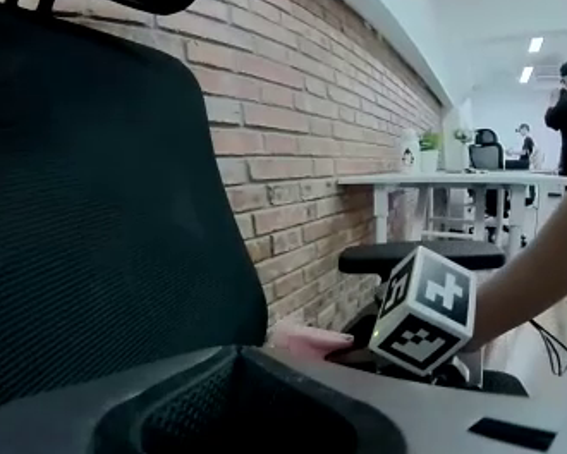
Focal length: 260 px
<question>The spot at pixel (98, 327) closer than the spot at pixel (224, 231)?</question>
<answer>yes</answer>
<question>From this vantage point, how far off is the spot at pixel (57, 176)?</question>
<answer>Looks like 0.182 m.</answer>
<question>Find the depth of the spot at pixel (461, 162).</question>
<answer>About 2.563 m from the camera.</answer>
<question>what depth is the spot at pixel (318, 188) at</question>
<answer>I'd estimate 0.787 m.</answer>
